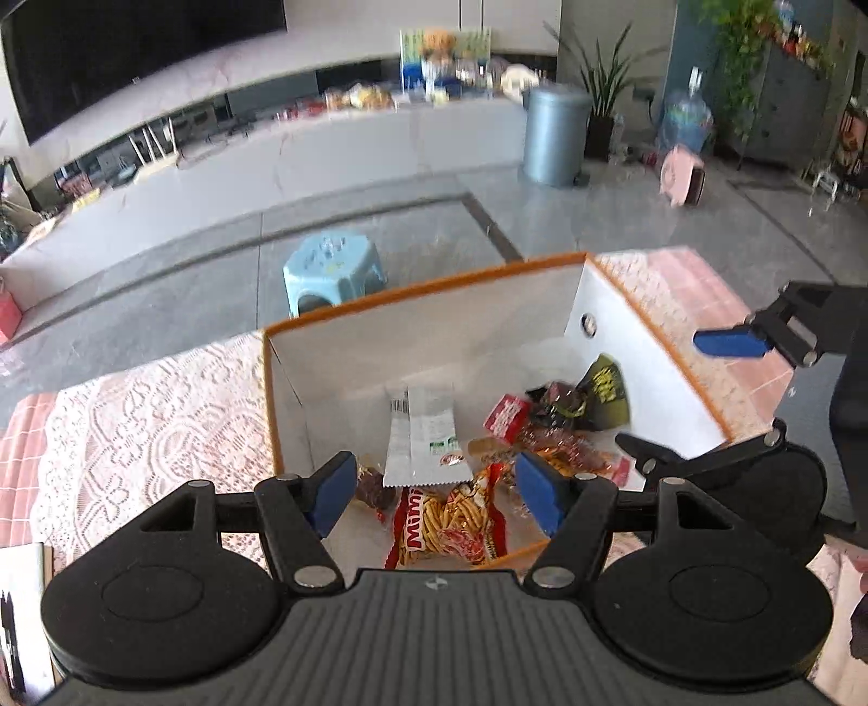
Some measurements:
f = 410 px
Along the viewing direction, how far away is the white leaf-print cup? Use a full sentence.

I can't answer that: there isn't a white leaf-print cup in the photo.

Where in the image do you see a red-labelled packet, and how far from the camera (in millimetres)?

x=508, y=416, 337 mm

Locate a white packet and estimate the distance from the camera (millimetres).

x=420, y=435, 320 mm

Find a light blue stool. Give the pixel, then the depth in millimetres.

x=333, y=266, 927 mm

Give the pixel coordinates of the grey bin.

x=554, y=136

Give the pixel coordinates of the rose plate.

I can't see the rose plate here.

